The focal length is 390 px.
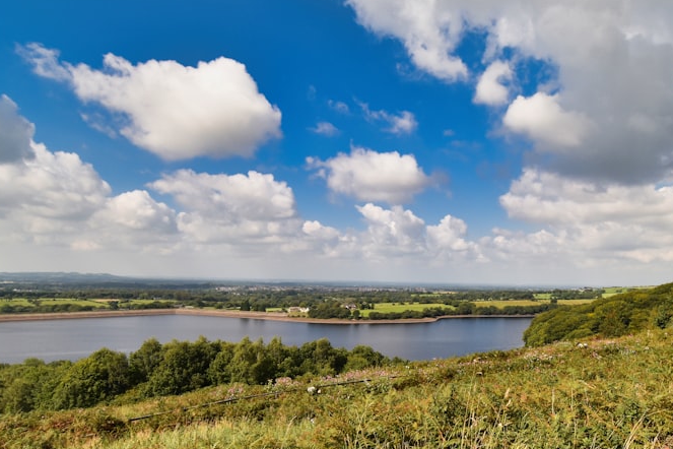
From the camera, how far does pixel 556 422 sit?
295cm

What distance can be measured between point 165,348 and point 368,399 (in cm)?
3860

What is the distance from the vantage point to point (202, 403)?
10512mm

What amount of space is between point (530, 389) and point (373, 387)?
15.1ft

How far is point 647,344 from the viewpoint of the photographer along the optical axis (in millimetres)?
12124

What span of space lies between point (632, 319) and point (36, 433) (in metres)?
59.7

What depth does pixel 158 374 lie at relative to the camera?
3489 cm

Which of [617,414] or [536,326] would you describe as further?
[536,326]

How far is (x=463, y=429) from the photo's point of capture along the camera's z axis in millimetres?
3616

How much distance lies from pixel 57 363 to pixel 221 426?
50.8 meters

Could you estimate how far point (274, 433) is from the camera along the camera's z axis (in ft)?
17.2

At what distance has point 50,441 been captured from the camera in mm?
7422

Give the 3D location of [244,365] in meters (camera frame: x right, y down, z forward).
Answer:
(-7.63, 12.36, 33.66)

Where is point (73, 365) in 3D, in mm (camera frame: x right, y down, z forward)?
(-22975, 12963, 36889)

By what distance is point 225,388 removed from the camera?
1486 centimetres

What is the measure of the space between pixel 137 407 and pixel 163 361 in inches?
1076

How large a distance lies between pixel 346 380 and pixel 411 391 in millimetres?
6255

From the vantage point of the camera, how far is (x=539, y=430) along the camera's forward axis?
316 cm

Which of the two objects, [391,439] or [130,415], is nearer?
[391,439]

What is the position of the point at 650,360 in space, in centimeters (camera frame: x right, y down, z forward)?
(621, 270, 681)

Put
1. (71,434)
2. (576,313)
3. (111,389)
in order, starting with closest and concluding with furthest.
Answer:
(71,434), (111,389), (576,313)

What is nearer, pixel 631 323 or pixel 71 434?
pixel 71 434

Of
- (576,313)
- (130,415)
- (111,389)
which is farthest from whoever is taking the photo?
(576,313)
